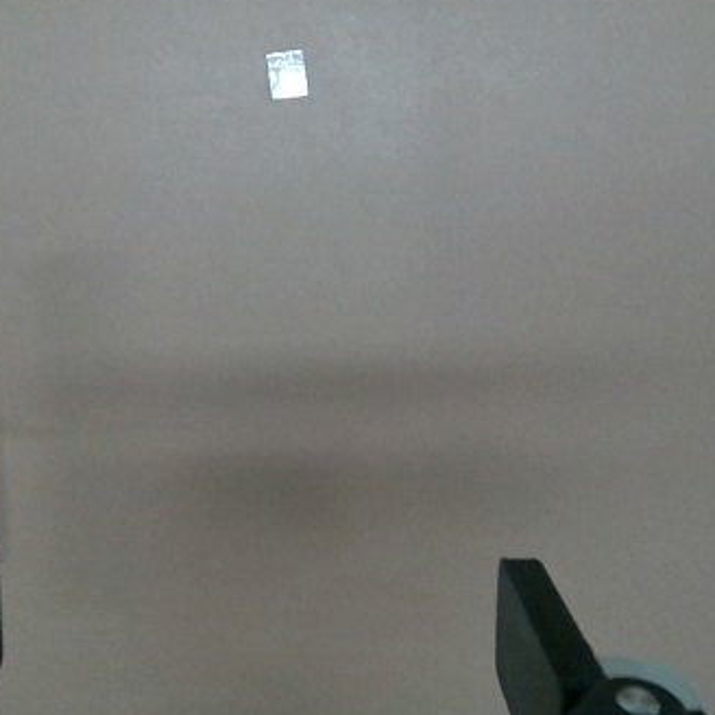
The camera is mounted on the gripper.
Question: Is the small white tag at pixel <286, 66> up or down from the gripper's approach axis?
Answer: up

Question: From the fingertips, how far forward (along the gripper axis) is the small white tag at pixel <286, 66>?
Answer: 16.1 in

